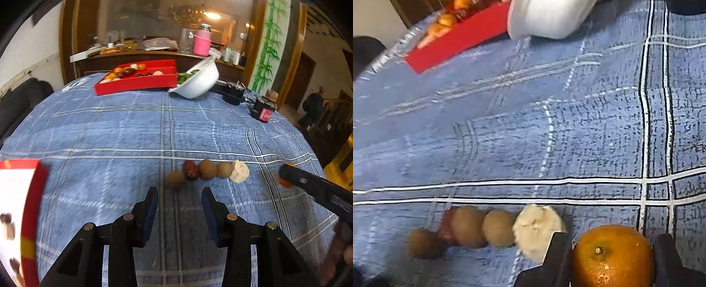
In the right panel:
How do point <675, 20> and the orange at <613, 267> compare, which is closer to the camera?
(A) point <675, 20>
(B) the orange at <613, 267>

B

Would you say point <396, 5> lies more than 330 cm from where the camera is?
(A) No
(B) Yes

A

